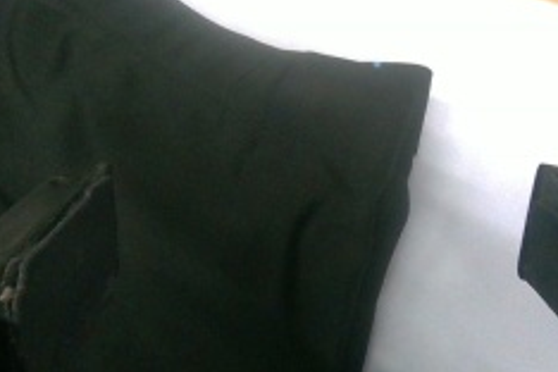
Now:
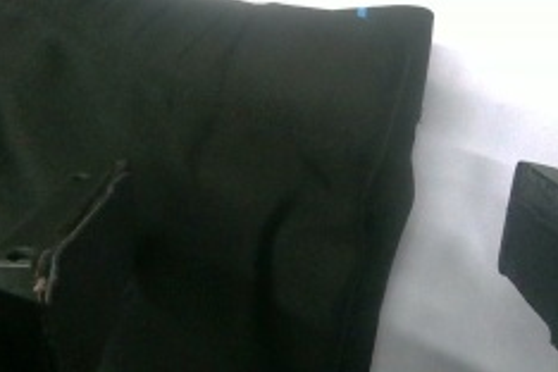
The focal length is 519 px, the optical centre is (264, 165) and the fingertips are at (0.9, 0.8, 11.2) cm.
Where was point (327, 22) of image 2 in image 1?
[350, 70]
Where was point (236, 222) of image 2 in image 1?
[271, 218]
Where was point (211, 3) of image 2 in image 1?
[260, 46]
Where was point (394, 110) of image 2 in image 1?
[400, 141]
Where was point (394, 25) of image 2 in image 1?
[401, 77]
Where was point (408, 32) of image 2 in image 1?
[411, 83]
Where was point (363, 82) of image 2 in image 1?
[376, 121]
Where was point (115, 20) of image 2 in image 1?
[181, 52]
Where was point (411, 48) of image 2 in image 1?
[413, 96]
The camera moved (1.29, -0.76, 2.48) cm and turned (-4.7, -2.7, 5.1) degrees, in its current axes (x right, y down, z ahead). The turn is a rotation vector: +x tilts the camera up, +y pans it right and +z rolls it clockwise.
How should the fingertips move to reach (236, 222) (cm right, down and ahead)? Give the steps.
In image 1: (271, 218)
Lens distortion: small
Without the rotation = (271, 218) rotated by (4.7, 2.7, -5.1) degrees = (298, 173)
Shift in x = 298 − 236 = 62 px
Pixels from centre = 298 − 264 = 34 px
Depth = (focal length × move right − pixels from centre × move ahead) / shift = (519 × 1.29 − 34 × 2.48) / 62 = (669.51 − 84.32) / 62 = 585.19 / 62 = 9.4 cm
Right of the camera = (x − centre x) × depth / focal length = (236 − 264) × 9.4 / 519 = -0.5 cm
Down from the camera = (y − centre y) × depth / focal length = (222 − 165) × 9.4 / 519 = 1.0 cm
From the fingertips = (right, down, depth) − fingertips = (-0.5, 1.0, 9.4) − (0.9, 0.8, 11.2) = (-1.4, 0.2, -1.8) cm
If I closed now, would that point be between the fingertips? yes
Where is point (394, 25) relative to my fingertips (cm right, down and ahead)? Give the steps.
In image 1: (401, 77)
Lens distortion: small
Without the rotation = (401, 77) rotated by (4.7, 2.7, -5.1) degrees = (420, 18)
Shift in x = 420 − 394 = 26 px
Pixels from centre = 420 − 264 = 156 px
Depth = (focal length × move right − pixels from centre × move ahead) / shift = (519 × 1.29 − 156 × 2.48) / 26 = (669.51 − 386.88) / 26 = 282.63 / 26 = 10.9 cm
Right of the camera = (x − centre x) × depth / focal length = (394 − 264) × 10.9 / 519 = 2.7 cm
Down from the camera = (y − centre y) × depth / focal length = (25 − 165) × 10.9 / 519 = -2.9 cm
From the fingertips = (right, down, depth) − fingertips = (2.7, -2.9, 10.9) − (0.9, 0.8, 11.2) = (1.8, -3.7, -0.3) cm
If I closed now, would that point be between the fingertips? no
